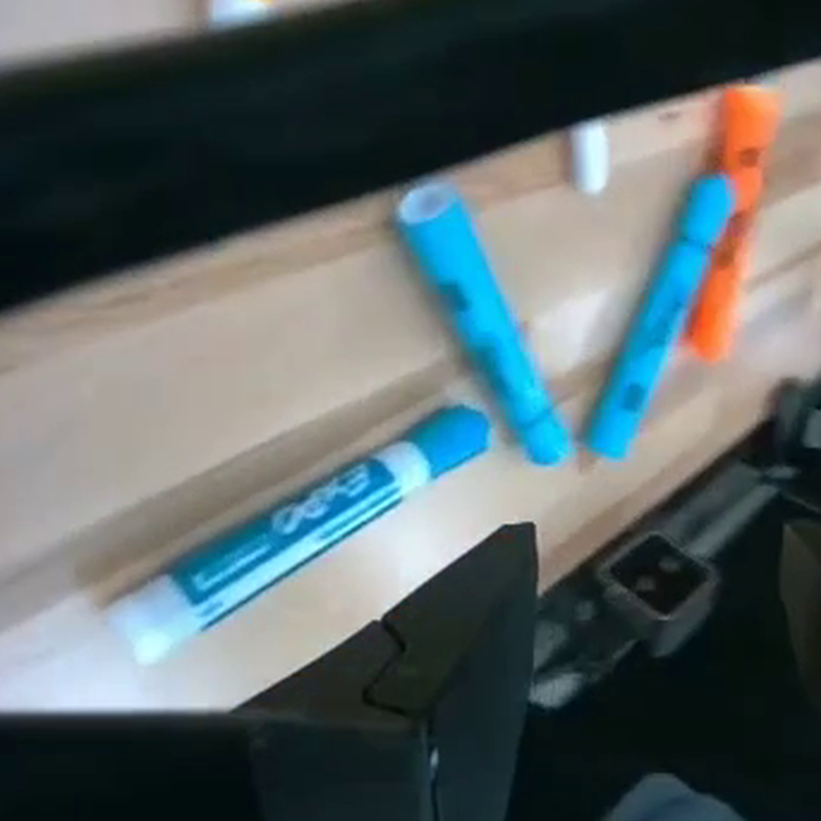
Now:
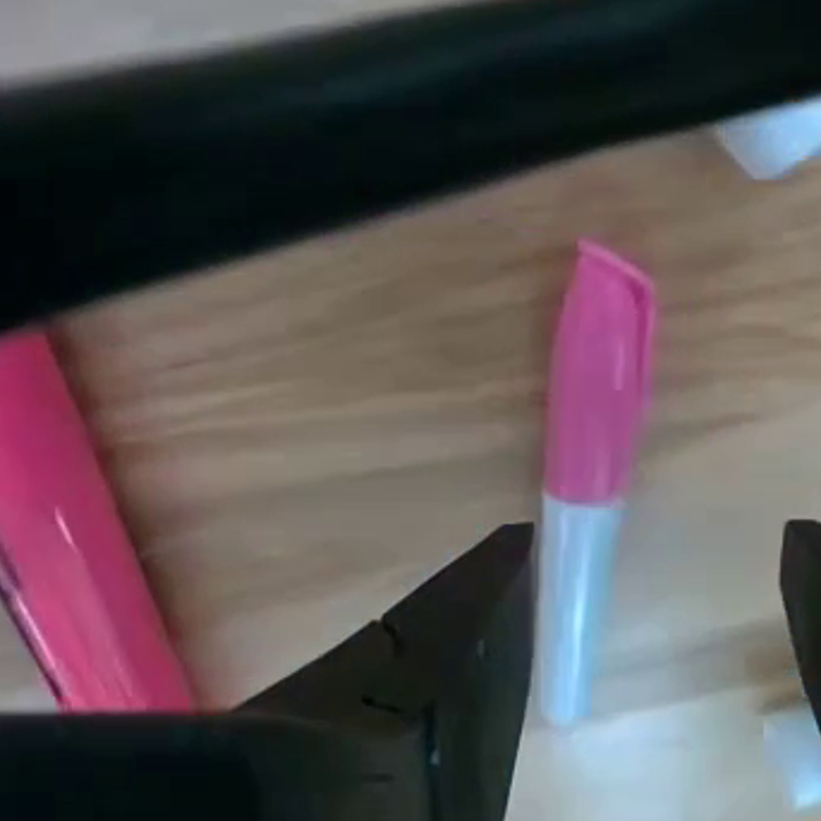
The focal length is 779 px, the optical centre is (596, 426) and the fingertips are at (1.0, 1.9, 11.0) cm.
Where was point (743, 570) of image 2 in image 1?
[47, 495]
